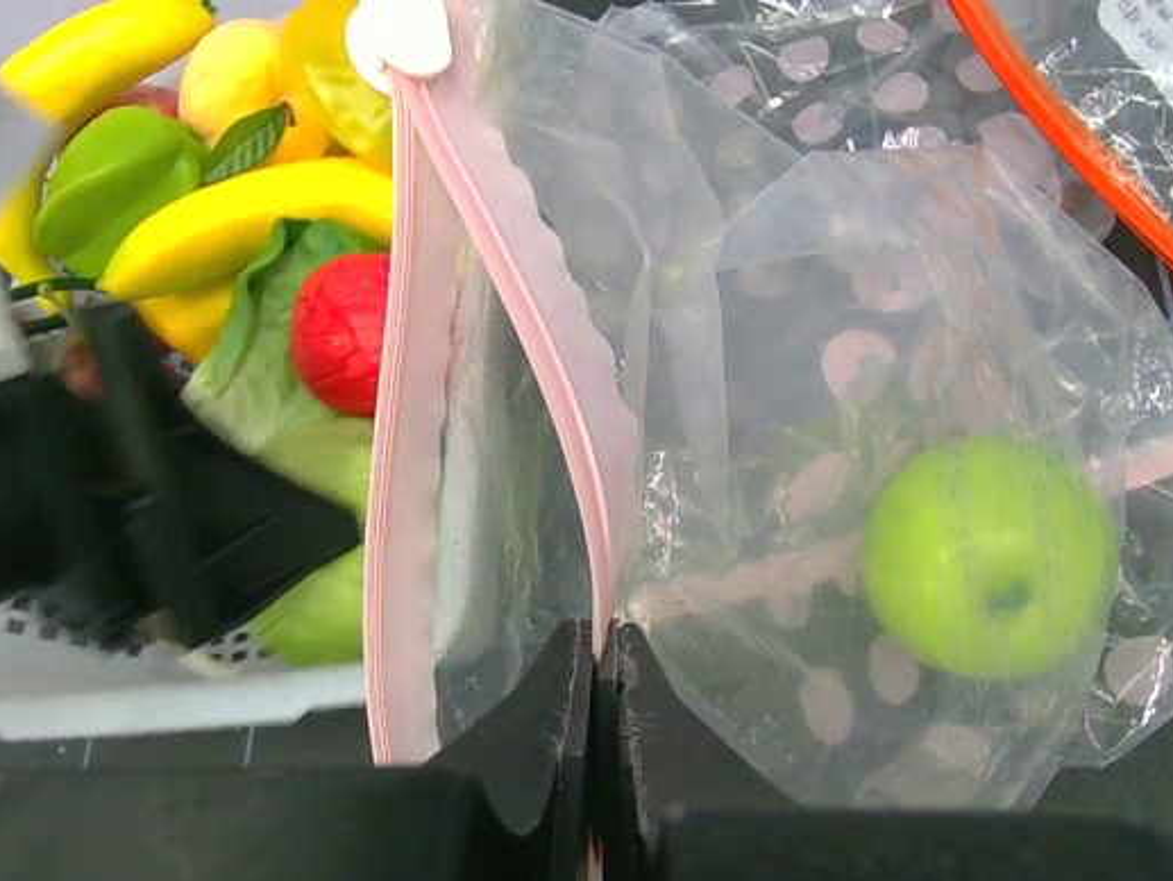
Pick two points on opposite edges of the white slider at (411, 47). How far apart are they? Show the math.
Actual size: about 1.5 cm
Edges: (348, 47), (450, 47)
Size in pixels = 450 - 348 = 102 px
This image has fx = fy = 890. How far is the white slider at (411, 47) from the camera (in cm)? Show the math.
Depth = focal length * actual size / size in pixels = 890 * 1.5 / 102 = 13.1 cm
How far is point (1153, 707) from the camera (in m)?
0.299
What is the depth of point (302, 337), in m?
0.343
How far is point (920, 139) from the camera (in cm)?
41.2
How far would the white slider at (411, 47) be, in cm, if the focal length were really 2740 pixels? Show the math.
Depth = focal length * actual size / size in pixels = 2740 * 1.5 / 102 = 40.3 cm
